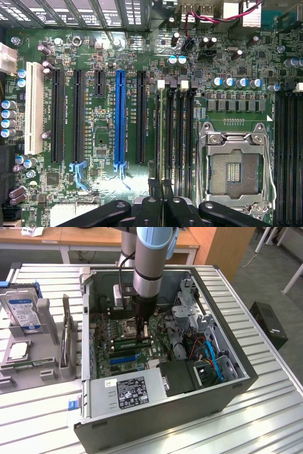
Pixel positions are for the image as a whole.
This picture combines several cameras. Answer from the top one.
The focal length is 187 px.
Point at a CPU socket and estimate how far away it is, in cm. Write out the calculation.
Position in the image: (234, 168)
Endpoints: (196, 170), (271, 171)
Size in pixels = sqrt((271 - 196)**2 + (171 - 170)**2) = 75 px
True size ~ 7.6 cm
Distance from the camera = focal length * true size / size in pixels = 187 * 7.6 / 75 = 18.9 cm
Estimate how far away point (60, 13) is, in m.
0.161
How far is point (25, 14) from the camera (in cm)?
16.1
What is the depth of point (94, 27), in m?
0.184
